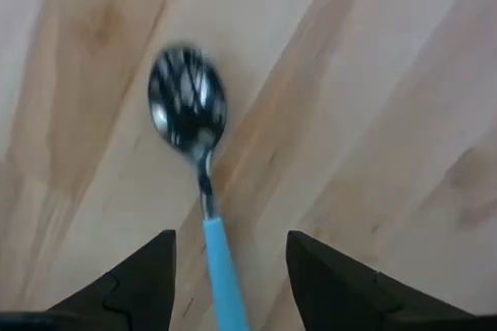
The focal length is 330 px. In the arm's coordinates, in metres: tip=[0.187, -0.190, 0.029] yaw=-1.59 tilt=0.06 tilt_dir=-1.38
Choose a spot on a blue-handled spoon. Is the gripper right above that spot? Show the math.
Blue-handled spoon: at (203, 183)
Spot straight below the gripper: (220, 200)
Gap right in the picture ≈ -0.008 m
Gap up in the picture ≈ 0.011 m
Picture right, in the arm's axes = (cos(yaw), sin(yaw)) = (cos(-1.59), sin(-1.59)) = (-0.019, -1.000)
Picture up, in the arm's axes = (-sin(yaw), cos(yaw)) = (1.000, -0.019)
Move = gap right × picture right + gap up × picture up = -0.008 × (-0.019, -1.000) + 0.011 × (1.000, -0.019) = (0.011, 0.008) m
Target = tip + move = (0.187, -0.190) + (0.011, 0.008) = (0.198, -0.182) m
Length of the move = √(0.011² + 0.008²) = 0.014 m
Lined up (within 0.02 m)? 0.014 < 0.02, so yes
